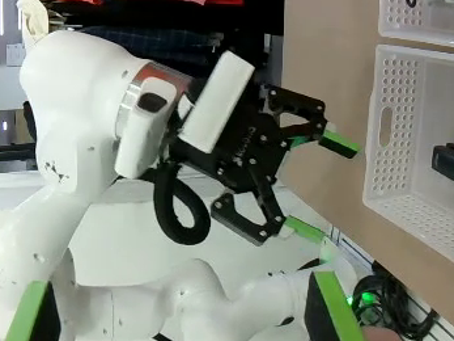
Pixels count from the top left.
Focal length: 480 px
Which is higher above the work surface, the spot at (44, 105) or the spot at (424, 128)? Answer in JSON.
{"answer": "spot at (44, 105)"}
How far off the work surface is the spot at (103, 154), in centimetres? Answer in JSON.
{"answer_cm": 42}
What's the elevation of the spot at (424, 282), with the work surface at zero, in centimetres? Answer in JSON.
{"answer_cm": 0}
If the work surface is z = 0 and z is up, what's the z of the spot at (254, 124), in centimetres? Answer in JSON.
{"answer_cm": 29}
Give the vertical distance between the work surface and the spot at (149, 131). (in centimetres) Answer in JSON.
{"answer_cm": 38}
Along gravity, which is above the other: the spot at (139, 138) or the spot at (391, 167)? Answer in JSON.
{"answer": "spot at (139, 138)"}
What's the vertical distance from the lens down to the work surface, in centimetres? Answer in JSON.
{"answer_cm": 44}
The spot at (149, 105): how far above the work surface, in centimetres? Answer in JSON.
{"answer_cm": 38}
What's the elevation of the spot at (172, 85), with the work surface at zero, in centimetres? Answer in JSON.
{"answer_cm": 36}
